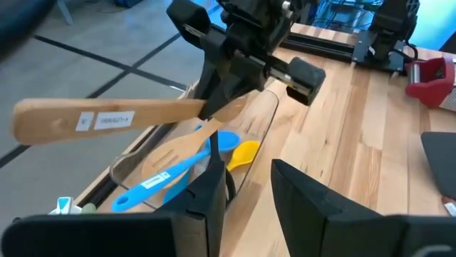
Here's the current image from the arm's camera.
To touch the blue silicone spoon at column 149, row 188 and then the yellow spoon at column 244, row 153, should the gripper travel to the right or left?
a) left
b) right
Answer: b
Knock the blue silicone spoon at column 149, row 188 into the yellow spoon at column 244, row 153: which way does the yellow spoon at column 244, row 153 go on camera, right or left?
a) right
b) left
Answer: a
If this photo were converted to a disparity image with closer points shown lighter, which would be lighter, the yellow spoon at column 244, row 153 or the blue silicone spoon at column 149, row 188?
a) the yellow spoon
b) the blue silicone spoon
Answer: b
